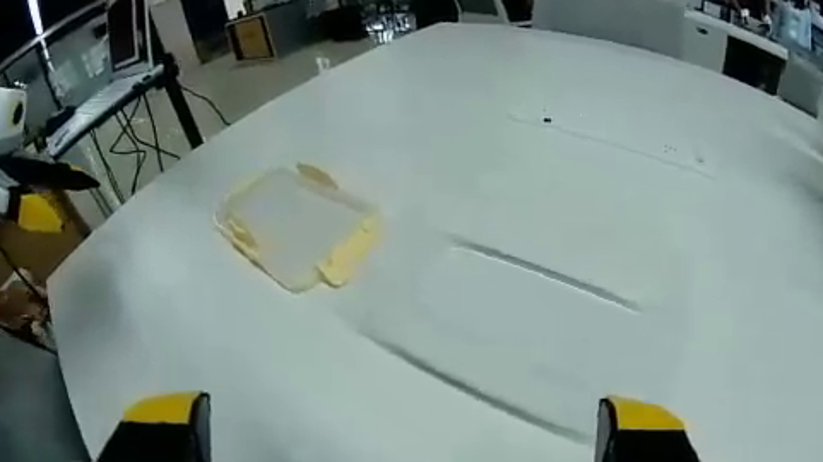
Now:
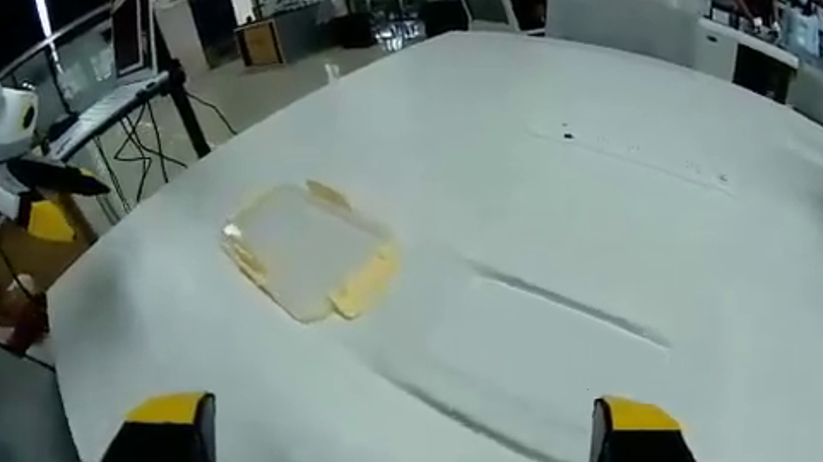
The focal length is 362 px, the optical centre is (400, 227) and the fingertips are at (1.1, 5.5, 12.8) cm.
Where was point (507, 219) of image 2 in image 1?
[486, 197]
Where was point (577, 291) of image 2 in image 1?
[553, 261]
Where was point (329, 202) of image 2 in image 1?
[318, 183]
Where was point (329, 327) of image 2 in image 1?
[317, 295]
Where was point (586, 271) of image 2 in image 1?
[561, 243]
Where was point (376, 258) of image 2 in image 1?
[360, 231]
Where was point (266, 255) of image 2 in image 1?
[258, 233]
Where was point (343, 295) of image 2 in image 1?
[329, 264]
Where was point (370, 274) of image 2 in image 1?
[355, 246]
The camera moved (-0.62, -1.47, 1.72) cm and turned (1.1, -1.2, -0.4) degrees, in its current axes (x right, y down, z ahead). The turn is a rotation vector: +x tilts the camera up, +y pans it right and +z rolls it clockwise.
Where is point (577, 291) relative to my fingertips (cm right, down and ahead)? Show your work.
Match in image 1: (553, 261)
Lens distortion: too large to triangulate
Depth by eye ≈ 23.6 cm
Right of the camera ≈ 12.8 cm
Down from the camera ≈ 4.6 cm
From the fingertips = (right, down, depth) − fingertips = (12.8, 4.6, 23.6) − (1.1, 5.5, 12.8) = (11.7, -0.9, 10.8) cm
Would closing now pinch that exact spot? no
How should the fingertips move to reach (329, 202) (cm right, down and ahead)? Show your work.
Match in image 1: (318, 183)
Lens distortion: too large to triangulate
Depth by eye ≈ 35.2 cm
Right of the camera = (x − centre x) × depth / focal length = (329 − 400) × 35.2 / 362 = -6.9 cm
Down from the camera = (y − centre y) × depth / focal length = (202 − 227) × 35.2 / 362 = -2.4 cm
From the fingertips = (right, down, depth) − fingertips = (-6.9, -2.4, 35.2) − (1.1, 5.5, 12.8) = (-8.0, -7.9, 22.4) cm
Would closing now pinch that exact spot? no
